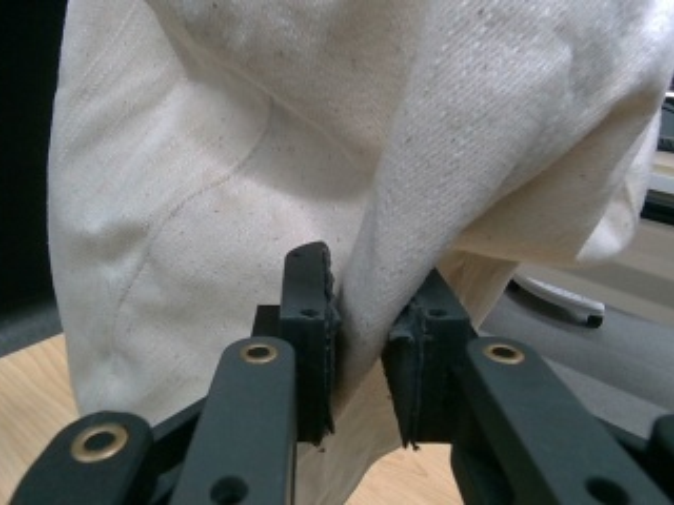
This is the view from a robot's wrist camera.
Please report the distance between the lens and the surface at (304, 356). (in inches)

~3.0 in

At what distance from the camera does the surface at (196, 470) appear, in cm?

~4.8 cm

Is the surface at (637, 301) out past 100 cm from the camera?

yes

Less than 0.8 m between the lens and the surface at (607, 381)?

no

